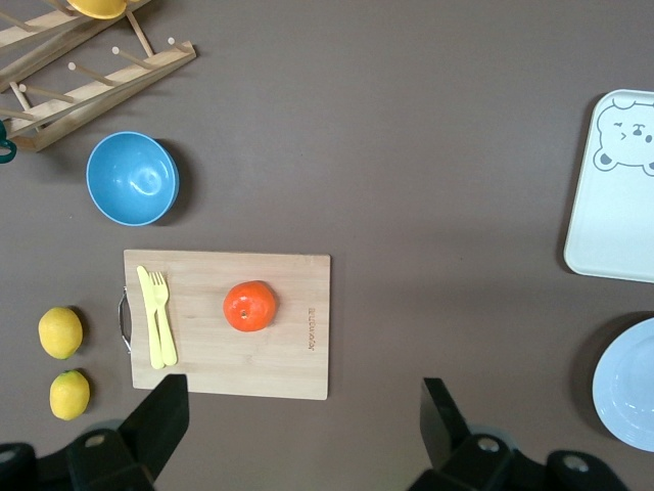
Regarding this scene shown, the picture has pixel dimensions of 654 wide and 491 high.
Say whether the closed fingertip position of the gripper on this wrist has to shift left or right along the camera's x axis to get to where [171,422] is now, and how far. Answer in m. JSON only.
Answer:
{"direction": "left", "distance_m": 0.045}

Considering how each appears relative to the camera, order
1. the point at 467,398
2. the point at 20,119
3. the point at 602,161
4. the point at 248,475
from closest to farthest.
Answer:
the point at 20,119
the point at 602,161
the point at 467,398
the point at 248,475

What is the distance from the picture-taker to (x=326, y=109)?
1.924 ft

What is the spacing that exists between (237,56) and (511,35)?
0.394 meters

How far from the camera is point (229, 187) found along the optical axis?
0.614 metres

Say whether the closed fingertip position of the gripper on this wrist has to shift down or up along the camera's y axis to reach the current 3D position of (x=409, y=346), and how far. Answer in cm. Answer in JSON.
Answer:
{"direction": "down", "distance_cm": 9.2}

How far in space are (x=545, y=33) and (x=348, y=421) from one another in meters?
0.661

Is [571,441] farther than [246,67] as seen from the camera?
Yes

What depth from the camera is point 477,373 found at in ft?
2.080

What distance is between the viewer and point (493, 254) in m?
0.603

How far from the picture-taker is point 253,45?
22.79 inches

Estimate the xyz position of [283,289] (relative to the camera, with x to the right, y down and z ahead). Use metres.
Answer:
(-0.073, 0.063, 0.621)

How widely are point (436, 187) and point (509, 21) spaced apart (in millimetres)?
248

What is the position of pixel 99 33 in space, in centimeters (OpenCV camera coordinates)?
(-34.8, -32.7, 59.2)

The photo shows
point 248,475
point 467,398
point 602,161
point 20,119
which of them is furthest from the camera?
point 248,475

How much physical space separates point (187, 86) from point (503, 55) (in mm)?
464

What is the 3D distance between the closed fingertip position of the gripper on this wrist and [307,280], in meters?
0.453

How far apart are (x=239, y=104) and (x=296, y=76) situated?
0.314 feet

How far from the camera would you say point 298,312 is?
2.054 feet

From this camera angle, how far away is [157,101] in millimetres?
601

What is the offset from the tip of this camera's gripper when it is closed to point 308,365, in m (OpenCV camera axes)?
(-0.025, 0.125, 0.476)

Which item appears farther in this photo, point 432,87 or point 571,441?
point 571,441

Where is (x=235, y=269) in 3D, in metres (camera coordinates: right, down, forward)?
(-0.148, 0.031, 0.621)

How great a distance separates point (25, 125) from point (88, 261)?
0.724 ft

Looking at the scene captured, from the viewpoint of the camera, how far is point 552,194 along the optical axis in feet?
1.915

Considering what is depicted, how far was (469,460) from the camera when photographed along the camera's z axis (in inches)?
3.90

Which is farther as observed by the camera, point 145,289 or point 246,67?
point 145,289
